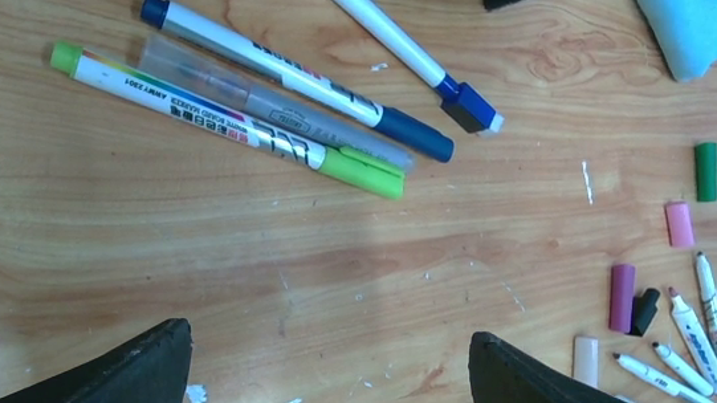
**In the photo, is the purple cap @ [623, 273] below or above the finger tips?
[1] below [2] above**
2

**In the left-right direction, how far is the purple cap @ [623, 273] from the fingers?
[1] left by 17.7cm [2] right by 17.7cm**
2

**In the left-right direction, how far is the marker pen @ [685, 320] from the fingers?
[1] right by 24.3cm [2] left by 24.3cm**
1

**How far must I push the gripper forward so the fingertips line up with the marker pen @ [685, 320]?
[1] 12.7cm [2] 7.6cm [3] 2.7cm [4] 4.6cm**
1

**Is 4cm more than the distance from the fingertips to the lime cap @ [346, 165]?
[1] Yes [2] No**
2

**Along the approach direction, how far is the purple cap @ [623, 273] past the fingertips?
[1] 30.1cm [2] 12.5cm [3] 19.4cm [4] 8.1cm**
2

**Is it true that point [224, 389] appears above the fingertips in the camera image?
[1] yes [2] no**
2

